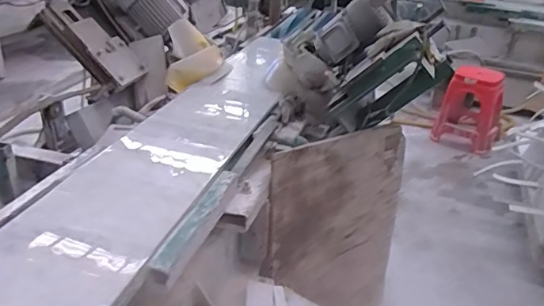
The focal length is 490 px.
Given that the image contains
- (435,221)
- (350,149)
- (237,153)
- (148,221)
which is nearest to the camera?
(148,221)

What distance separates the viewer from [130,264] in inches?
34.53

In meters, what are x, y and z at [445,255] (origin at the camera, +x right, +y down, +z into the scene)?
(0.759, 0.450, 2.071)

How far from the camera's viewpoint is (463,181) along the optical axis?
103.13 inches

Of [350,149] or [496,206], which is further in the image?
[496,206]

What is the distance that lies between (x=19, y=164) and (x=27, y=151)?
0.062 m

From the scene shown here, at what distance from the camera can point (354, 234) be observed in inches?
61.82

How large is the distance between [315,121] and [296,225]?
45.1cm

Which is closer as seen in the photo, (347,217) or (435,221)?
(347,217)

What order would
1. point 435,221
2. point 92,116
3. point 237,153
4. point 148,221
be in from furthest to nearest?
point 435,221 → point 92,116 → point 237,153 → point 148,221

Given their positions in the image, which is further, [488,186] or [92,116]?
[488,186]

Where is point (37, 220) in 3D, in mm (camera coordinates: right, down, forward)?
(-457, 132, 989)

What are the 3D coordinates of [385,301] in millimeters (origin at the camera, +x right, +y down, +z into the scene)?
(428, 562, 1806)

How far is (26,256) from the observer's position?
35.07 inches

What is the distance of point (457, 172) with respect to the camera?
8.852 ft

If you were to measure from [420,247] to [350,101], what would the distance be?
40.43 inches

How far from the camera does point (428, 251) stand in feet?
6.847

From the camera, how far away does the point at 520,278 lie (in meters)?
1.939

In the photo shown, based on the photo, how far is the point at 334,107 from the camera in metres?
1.406

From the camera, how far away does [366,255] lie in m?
1.640

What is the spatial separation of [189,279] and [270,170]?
1.155 feet

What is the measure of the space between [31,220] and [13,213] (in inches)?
1.73

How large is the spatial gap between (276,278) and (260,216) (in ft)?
0.785
